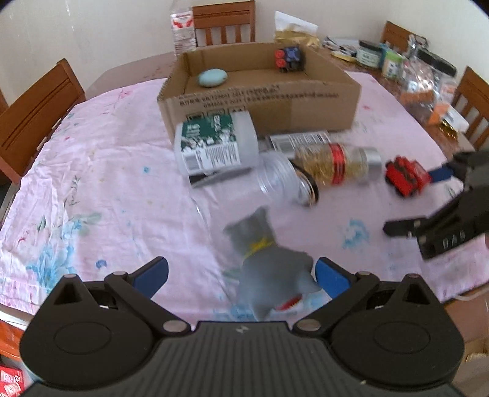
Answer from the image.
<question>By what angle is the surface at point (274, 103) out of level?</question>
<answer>89 deg</answer>
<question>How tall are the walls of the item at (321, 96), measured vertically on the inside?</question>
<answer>67 mm</answer>
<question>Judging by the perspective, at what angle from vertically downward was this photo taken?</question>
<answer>38 deg</answer>
